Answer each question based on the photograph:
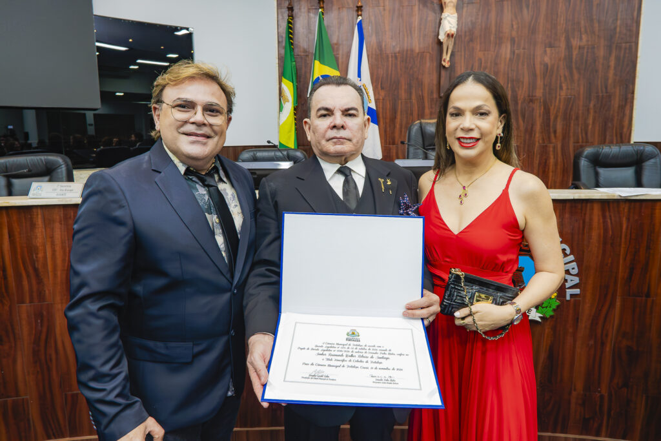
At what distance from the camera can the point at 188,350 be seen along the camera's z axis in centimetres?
109

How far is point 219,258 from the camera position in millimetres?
1084

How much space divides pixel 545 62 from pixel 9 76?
20.4ft

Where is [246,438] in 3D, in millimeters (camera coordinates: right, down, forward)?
(-453, 1183, 2033)

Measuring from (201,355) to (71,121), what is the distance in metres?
4.36

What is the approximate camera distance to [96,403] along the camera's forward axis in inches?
36.7

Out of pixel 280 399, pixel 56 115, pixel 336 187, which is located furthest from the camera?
pixel 56 115

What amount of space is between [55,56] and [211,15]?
1852 mm

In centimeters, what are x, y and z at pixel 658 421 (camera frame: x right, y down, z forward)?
(166, 102, 190)

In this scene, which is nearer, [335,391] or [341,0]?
[335,391]

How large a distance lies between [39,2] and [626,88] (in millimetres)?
6950

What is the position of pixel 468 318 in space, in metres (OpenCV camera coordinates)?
(0.44, 0.31, 1.19)

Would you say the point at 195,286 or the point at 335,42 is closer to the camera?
the point at 195,286

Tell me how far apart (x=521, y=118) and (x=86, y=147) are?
544cm

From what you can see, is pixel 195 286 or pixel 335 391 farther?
pixel 195 286

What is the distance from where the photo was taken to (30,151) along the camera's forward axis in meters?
4.06

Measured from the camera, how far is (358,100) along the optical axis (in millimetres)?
1271

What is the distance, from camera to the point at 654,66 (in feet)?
15.8

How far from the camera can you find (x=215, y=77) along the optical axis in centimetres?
117

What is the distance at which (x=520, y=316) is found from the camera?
1217 mm

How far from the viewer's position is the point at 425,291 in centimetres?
114

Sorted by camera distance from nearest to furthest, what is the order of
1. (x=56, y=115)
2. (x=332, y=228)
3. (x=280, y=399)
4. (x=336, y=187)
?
(x=280, y=399) < (x=332, y=228) < (x=336, y=187) < (x=56, y=115)

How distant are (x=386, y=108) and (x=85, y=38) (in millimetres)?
3649
